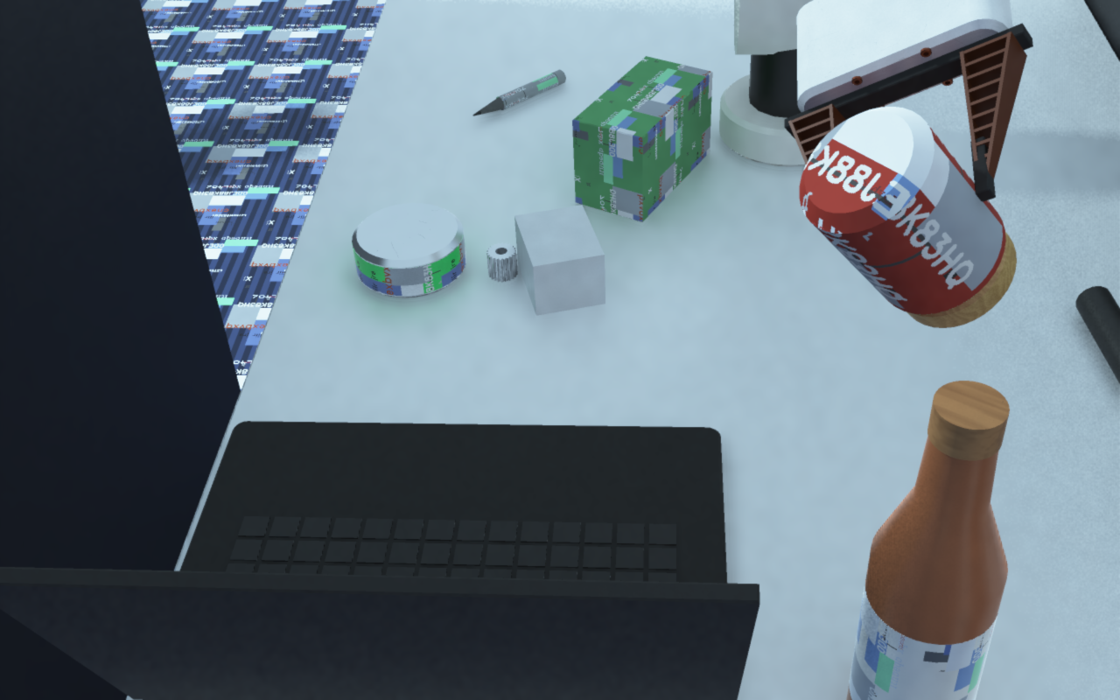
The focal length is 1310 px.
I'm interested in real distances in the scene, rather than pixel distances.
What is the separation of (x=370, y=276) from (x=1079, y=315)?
20.35 inches

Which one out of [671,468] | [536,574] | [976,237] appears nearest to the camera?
[976,237]

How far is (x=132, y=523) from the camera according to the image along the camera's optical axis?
146.9cm

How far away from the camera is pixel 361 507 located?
80.6 centimetres

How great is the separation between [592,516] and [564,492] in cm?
2.7

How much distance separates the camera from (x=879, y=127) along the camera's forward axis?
53.5cm

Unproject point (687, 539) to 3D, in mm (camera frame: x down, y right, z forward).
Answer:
(112, 75, 775)

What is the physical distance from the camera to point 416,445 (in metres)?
0.846

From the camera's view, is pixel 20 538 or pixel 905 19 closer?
pixel 905 19

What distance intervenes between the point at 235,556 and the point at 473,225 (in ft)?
1.253

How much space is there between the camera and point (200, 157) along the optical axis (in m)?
2.607

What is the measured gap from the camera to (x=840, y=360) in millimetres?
914

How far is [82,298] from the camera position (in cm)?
133.8

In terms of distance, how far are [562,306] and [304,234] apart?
237 millimetres

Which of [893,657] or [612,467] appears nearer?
[893,657]

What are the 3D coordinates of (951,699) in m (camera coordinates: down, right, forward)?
(0.162, 0.182, 0.610)

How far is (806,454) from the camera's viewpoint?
84.3 centimetres
